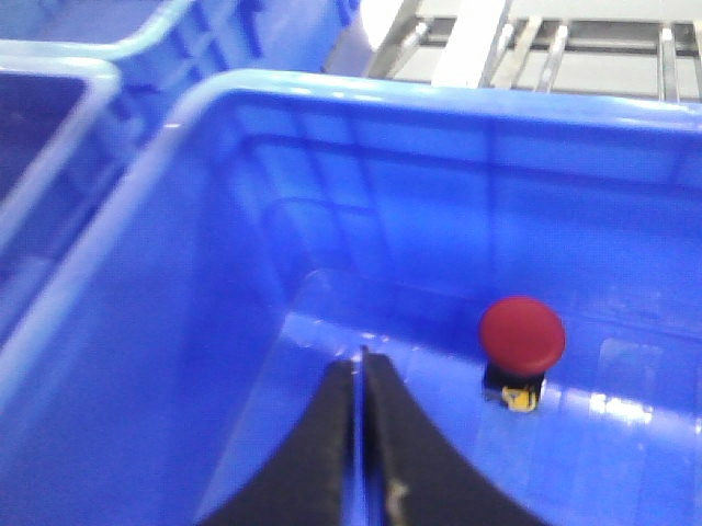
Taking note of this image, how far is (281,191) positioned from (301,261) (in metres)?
0.071

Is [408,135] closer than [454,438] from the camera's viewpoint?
Yes

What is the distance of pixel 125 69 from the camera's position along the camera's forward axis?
0.999ft

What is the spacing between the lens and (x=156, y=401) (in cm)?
25.9

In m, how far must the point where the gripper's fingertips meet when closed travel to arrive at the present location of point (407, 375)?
0.217

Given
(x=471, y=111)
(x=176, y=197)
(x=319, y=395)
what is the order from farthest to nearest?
(x=176, y=197), (x=471, y=111), (x=319, y=395)

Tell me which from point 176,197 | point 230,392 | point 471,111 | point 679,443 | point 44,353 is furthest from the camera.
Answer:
point 230,392

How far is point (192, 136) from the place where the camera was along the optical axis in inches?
9.91

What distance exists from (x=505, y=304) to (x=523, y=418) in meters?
0.077

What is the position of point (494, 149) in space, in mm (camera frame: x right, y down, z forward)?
(60, -44, 233)

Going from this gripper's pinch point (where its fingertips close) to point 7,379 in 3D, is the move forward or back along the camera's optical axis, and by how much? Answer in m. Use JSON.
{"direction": "forward", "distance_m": 0.067}

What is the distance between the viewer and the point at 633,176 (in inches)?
8.66

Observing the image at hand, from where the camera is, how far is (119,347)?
23.0cm

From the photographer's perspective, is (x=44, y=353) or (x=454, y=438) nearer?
(x=44, y=353)

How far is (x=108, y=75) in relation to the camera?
0.295m

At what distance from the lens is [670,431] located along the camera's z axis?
0.934 ft

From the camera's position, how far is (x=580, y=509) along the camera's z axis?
269 millimetres

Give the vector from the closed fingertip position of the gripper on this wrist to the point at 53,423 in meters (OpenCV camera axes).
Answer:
(-0.114, 0.033, 0.086)

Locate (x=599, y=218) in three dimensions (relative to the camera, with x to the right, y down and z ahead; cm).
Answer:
(11.1, -1.5, 24.5)

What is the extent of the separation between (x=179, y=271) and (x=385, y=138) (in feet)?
0.387

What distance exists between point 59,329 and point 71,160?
100 millimetres

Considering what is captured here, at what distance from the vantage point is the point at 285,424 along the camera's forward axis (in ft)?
1.076

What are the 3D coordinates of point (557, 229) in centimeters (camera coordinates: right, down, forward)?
(9.8, -1.1, 26.1)

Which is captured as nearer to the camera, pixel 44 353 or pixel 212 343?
pixel 44 353

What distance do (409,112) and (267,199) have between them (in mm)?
118

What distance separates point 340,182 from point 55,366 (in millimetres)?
161

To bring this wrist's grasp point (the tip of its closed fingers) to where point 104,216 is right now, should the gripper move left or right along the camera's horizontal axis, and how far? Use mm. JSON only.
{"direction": "left", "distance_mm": 103}
